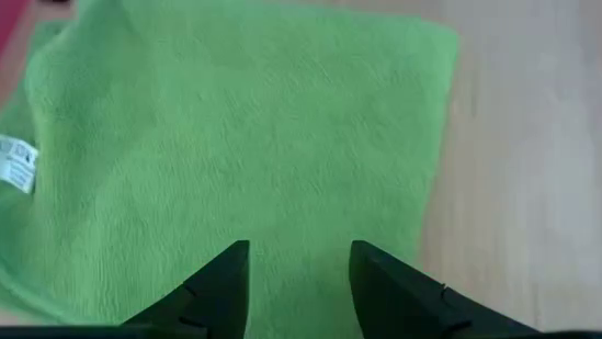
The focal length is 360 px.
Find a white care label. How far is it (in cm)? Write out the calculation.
Pixel: (11, 165)
Opposite edges: (6, 182), (20, 141)
Span in pixels = sqrt((20 - 6)^2 + (182 - 141)^2) = 43 px
Real span: about 2.0 cm
Depth = focal length * real span / span in pixels = 360 * 2.0 / 43 = 16.7 cm
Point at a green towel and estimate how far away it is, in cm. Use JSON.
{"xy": [230, 121], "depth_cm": 16.0}
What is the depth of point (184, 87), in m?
0.170
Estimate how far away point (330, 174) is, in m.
0.145
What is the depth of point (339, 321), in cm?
12.7
